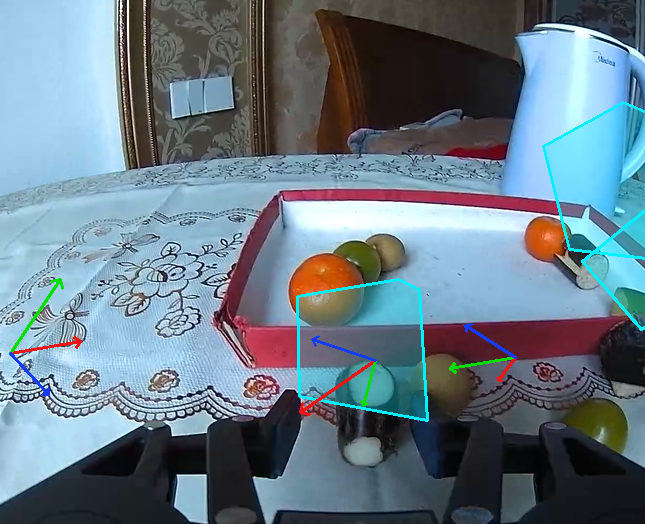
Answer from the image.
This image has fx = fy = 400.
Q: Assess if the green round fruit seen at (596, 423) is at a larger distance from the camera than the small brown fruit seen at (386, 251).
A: no
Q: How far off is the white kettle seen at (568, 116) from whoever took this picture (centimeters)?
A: 35.7 cm
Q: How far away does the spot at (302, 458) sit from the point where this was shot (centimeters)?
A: 15.8 cm
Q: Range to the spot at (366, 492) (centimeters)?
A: 14.2 cm
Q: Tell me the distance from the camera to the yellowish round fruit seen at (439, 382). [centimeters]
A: 17.0 cm
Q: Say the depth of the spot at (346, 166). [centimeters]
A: 58.0 cm
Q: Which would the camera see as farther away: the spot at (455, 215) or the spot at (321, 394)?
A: the spot at (455, 215)
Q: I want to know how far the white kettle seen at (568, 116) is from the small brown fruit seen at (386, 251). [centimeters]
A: 27.6 cm
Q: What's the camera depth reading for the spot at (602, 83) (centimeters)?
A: 32.6 cm
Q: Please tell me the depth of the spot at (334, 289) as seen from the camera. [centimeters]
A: 22.3 cm
